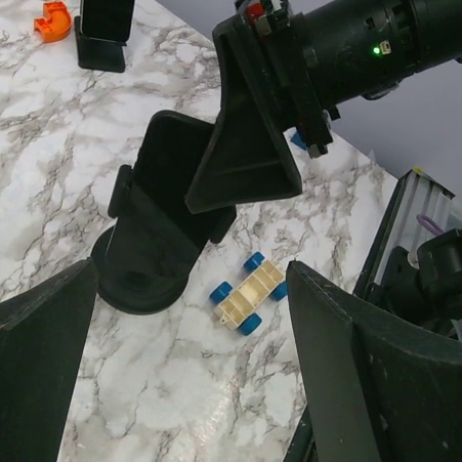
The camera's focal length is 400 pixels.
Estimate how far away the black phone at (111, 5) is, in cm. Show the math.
Physical span ≈ 7.2 cm
Edge pixels: (80, 3), (134, 7)
Span in the image = √((134 - 80)² + (7 - 3)²) = 54 px
Depth = focal length × physical span / span in the image = 400 × 7.2 / 54 = 53.3 cm
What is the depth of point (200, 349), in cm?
43.3
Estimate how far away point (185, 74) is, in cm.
66.4
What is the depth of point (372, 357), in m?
0.075
